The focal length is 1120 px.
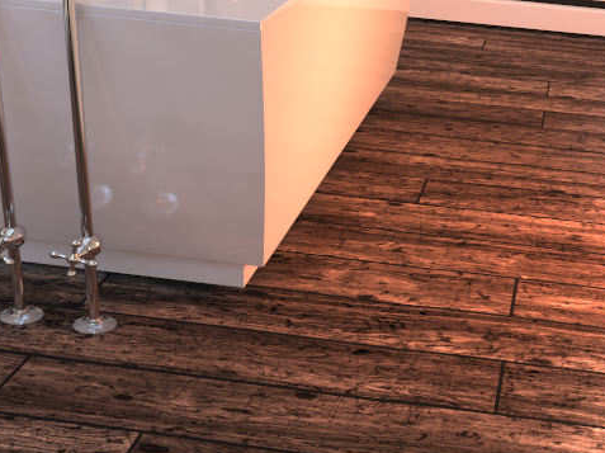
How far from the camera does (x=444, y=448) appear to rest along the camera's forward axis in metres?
1.96

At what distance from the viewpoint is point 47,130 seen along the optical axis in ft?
7.50

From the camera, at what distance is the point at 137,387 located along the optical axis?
2.14m

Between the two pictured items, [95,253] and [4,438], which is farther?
[95,253]

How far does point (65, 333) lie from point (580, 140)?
1978mm

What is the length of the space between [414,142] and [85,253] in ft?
5.14

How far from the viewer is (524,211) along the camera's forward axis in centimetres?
304

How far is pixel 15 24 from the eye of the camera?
7.05 feet

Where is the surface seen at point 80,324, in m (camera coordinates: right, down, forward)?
(-0.45, 0.20, 2.35)

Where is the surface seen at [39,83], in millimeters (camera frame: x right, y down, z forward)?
(-491, -268, 2216)

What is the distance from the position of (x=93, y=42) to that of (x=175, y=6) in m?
0.17

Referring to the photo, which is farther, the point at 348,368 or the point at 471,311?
the point at 471,311

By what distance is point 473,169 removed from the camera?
3.34 meters

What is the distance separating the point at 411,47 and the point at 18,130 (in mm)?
2713

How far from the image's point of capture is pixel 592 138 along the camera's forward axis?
3668 millimetres

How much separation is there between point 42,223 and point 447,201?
1.13m

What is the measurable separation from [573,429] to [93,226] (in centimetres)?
101

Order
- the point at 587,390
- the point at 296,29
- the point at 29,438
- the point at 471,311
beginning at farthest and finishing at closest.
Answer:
the point at 471,311 → the point at 296,29 → the point at 587,390 → the point at 29,438

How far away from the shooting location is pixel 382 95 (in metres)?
4.05

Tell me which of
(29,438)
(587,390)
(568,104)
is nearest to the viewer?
(29,438)

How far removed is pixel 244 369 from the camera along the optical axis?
2.21 m

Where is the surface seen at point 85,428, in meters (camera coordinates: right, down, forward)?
(-0.38, 0.36, 2.01)
